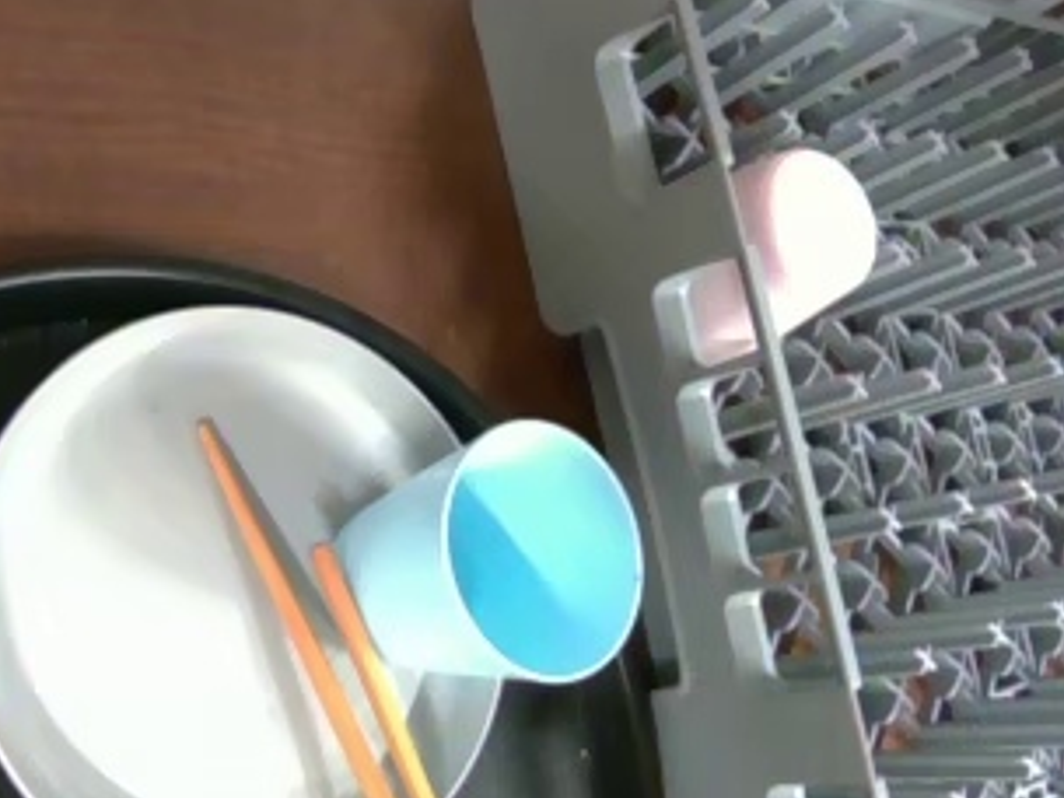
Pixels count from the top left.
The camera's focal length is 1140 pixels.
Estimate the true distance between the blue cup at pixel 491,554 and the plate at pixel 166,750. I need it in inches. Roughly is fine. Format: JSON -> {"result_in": 5}
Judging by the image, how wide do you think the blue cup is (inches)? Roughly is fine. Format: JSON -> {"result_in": 4}
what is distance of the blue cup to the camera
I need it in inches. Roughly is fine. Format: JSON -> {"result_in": 15}
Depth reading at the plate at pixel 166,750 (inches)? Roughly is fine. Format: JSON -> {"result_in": 14}
